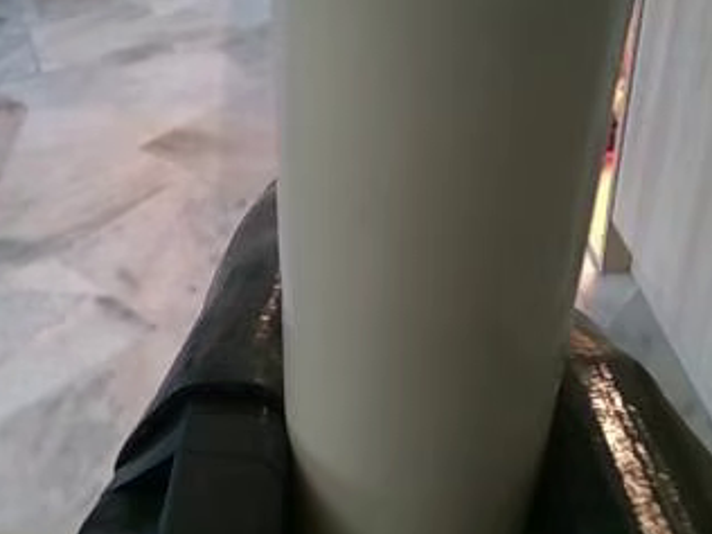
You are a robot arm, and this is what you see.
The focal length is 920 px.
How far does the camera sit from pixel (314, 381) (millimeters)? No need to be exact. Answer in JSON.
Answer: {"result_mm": 64}
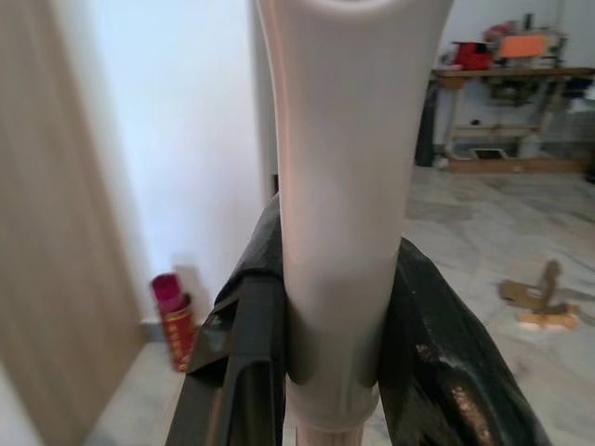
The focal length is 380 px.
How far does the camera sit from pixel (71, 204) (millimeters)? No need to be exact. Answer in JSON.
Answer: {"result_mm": 906}
